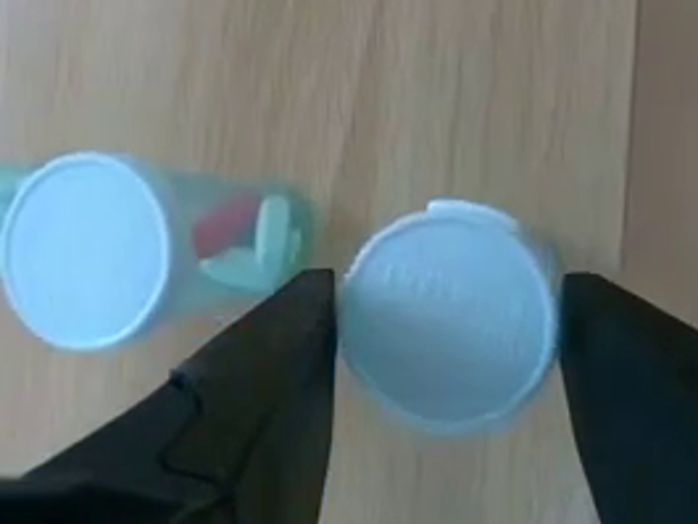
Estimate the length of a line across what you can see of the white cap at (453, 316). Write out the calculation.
Physical span ≈ 2.5 cm
Edges: (374, 395), (531, 239)
Span in the image = √((531 - 374)² + (395 - 239)²) = 221 px
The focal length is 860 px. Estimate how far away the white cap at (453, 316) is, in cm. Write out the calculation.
Distance = focal length × physical span / span in the image = 860 × 2.5 / 221 = 9.7 cm
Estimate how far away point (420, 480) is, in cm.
16.1
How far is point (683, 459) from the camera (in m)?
0.07
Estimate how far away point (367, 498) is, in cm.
16.3
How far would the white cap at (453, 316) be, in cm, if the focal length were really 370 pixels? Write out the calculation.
Distance = focal length × physical span / span in the image = 370 × 2.5 / 221 = 4.2 cm
